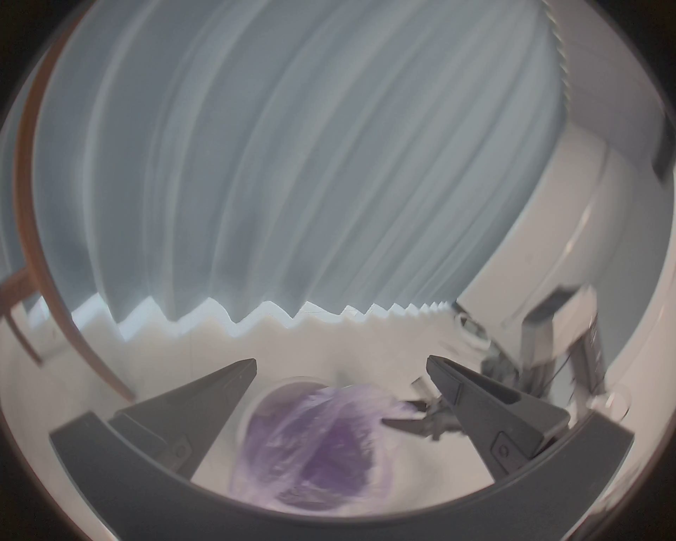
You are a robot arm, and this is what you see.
- Guess how far pixel (411,221) is from the lens.
a: 363 millimetres
b: 630 millimetres
c: 210 millimetres
- b
- Do you think pixel (257,195) or pixel (484,171) is closer to the camera?
a: pixel (484,171)
b: pixel (257,195)
- b
- Depth difference? pixel (471,265) vs. pixel (350,189).
a: 794 millimetres
b: 2133 millimetres
c: 1302 millimetres
d: 485 millimetres
- a
- How far is pixel (484,171) located from pixel (257,195)?
a: 274 millimetres
b: 496 millimetres
c: 896 millimetres
- c
- Find the depth of pixel (183,319).
a: 454 millimetres
b: 869 millimetres
- a
- Find the real distance, not the image one, between pixel (471,265) and pixel (350,189).
a: 679 millimetres
b: 1303 millimetres
c: 2499 millimetres
- b
- Estimate the real-world distance between pixel (371,223) and pixel (411,221).
a: 162 millimetres
b: 97 millimetres
- a
